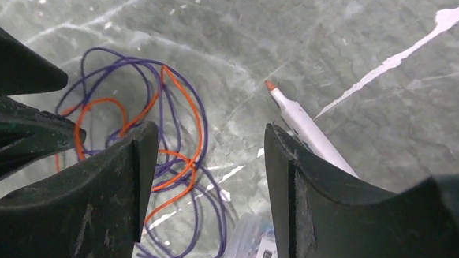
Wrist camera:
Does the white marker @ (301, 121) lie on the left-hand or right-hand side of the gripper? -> right
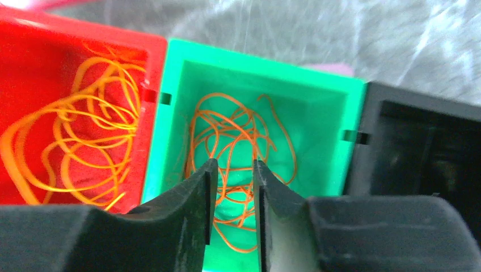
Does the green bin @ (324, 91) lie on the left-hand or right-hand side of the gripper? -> right
